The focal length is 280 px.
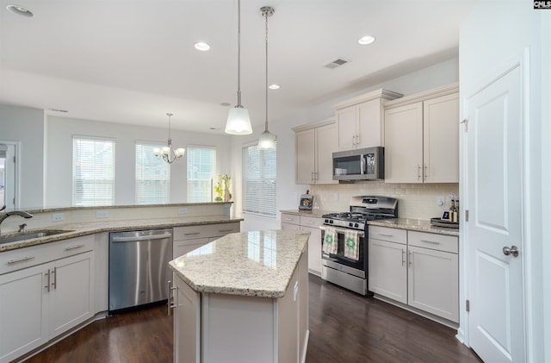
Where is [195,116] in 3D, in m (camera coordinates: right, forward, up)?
(-1.69, 5.88, 1.36)

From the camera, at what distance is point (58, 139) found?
19.1ft

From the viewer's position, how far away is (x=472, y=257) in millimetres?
2293

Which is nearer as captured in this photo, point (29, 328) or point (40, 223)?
point (29, 328)

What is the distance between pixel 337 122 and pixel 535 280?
9.79 ft

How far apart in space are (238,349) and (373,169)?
282 centimetres

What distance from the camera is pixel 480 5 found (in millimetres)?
2154

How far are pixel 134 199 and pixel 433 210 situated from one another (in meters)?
6.16

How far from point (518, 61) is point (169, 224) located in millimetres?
3313

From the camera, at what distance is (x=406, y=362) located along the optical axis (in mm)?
2135

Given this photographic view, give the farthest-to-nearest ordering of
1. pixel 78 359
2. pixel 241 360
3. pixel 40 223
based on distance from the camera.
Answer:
pixel 40 223, pixel 78 359, pixel 241 360

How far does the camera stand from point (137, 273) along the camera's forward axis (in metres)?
3.05

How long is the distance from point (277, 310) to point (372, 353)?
4.91ft

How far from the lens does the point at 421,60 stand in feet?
10.5

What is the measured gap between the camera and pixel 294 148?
5.52 metres

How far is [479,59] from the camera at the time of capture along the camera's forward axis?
7.25 ft

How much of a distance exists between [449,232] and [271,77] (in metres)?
2.71

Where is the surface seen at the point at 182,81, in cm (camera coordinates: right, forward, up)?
(-128, 383, 137)

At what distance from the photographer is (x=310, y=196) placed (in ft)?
16.3

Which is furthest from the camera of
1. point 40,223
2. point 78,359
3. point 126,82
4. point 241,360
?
point 126,82

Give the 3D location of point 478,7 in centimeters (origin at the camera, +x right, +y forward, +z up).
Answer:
(159, 219, 136)

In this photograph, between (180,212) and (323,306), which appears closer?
(323,306)

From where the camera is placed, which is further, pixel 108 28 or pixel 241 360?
pixel 108 28
